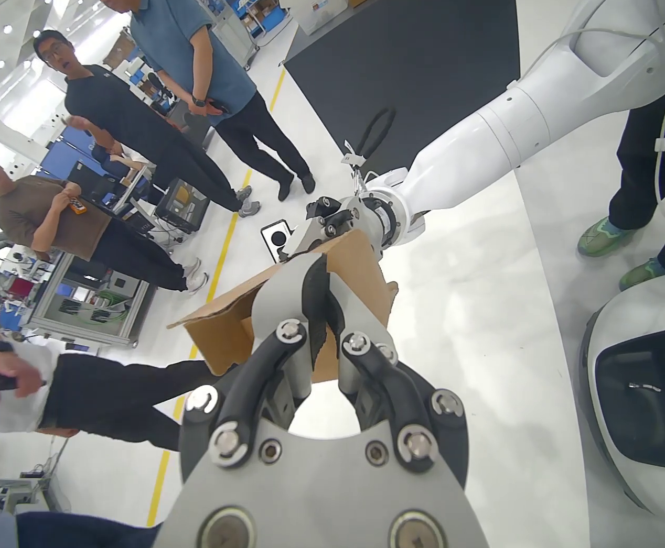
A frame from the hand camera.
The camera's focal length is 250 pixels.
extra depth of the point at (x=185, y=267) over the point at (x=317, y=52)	147.1 centimeters
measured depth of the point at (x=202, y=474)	5.9 centimeters
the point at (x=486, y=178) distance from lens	30.0 centimeters
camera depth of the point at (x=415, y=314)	50.4 centimeters
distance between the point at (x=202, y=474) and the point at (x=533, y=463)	46.5 centimeters
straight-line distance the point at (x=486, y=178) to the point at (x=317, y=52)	88.6 centimeters
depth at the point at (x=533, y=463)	32.8 centimeters
